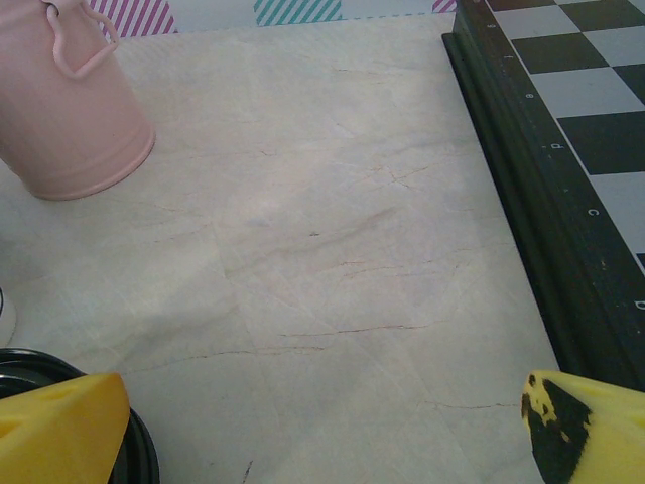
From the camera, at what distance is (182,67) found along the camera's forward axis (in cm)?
34.8

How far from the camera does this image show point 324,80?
1.008 feet

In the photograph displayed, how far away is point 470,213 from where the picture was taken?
0.208 m

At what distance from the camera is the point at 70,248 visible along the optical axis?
224 mm

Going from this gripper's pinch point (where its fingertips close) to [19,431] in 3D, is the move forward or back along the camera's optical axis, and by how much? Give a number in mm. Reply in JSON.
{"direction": "back", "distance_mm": 28}

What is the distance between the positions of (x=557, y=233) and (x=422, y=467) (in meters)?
0.102

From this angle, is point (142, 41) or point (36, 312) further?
point (142, 41)

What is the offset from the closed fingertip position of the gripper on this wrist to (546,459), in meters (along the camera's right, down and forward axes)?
(0.048, 0.011, -0.009)

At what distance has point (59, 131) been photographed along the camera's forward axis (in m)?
0.219

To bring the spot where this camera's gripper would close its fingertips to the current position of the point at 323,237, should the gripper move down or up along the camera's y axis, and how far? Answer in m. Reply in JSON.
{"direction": "up", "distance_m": 0.038}

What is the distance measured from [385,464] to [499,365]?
59 millimetres

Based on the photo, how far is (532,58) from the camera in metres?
0.218

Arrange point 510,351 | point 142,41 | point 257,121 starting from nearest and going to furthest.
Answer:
point 510,351, point 257,121, point 142,41

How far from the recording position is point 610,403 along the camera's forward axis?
0.072 metres

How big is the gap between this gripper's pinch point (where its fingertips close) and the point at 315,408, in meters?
0.069

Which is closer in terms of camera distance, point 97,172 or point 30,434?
point 30,434

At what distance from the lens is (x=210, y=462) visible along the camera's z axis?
0.481ft

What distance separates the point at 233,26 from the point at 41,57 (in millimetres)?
257

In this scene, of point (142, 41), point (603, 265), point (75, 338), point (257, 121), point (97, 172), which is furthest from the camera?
point (142, 41)

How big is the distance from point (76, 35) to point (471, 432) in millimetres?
260

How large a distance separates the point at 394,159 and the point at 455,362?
0.420 feet

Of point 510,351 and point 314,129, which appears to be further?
point 314,129

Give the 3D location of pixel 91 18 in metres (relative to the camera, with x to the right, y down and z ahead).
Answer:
(-0.123, -0.122, 0.213)

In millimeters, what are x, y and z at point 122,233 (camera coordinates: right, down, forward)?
(-112, -6, 227)

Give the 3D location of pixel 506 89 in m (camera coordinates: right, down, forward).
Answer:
(0.099, -0.081, 0.206)

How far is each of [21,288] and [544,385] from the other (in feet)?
0.794

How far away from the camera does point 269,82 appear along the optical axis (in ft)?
1.034
